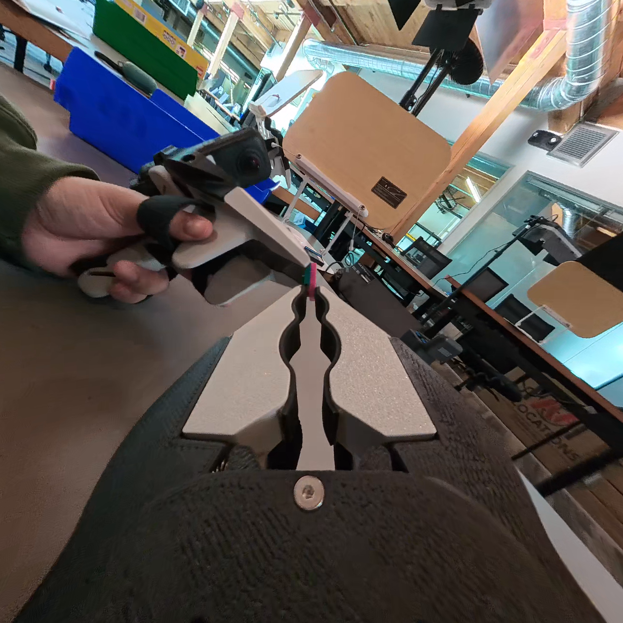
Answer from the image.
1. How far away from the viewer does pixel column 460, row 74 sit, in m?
1.774 m
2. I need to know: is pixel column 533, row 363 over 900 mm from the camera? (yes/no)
yes
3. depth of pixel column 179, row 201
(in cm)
15.4 cm
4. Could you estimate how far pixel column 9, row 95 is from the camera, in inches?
13.6 in
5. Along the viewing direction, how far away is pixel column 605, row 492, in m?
2.530 m
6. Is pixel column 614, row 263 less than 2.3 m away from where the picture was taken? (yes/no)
yes
